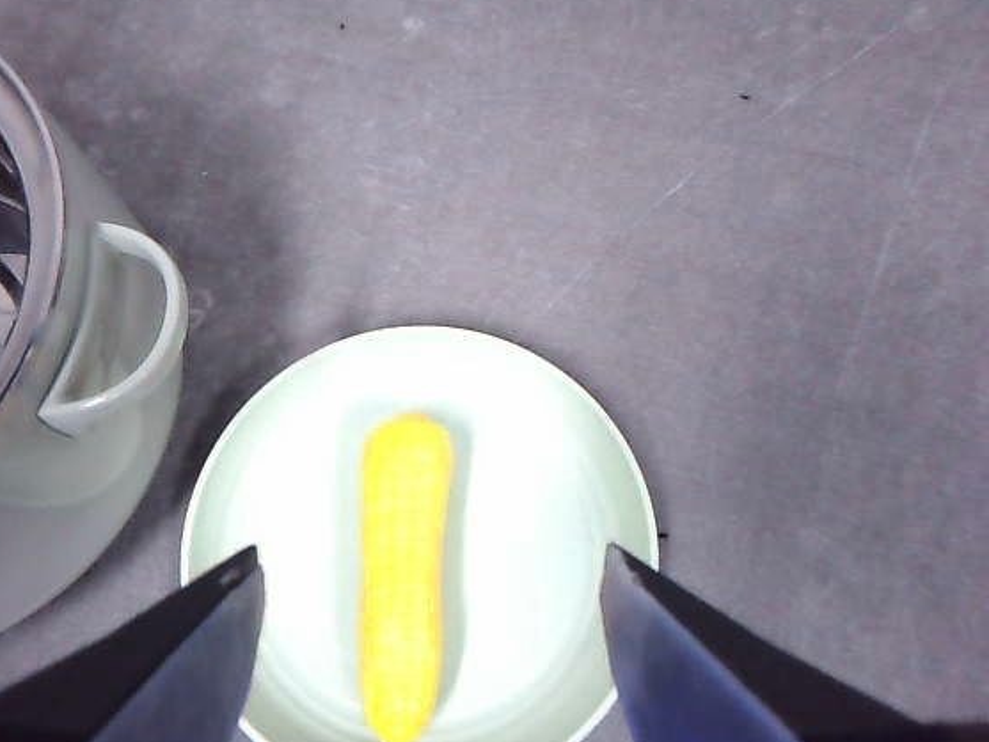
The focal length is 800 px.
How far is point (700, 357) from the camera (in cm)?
38.5
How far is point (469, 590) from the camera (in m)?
0.351
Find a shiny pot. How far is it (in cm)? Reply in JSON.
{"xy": [20, 320], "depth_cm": 24.7}
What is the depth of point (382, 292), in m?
0.401
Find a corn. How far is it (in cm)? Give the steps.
Location: (407, 465)
Opposite edges: (365, 579), (439, 584)
Apparent size = sqrt((439 - 365)^2 + (584 - 579)^2) = 74 px
True size: about 3.0 cm
Depth = focal length * true size / apparent size = 800 * 3.0 / 74 = 32.4 cm
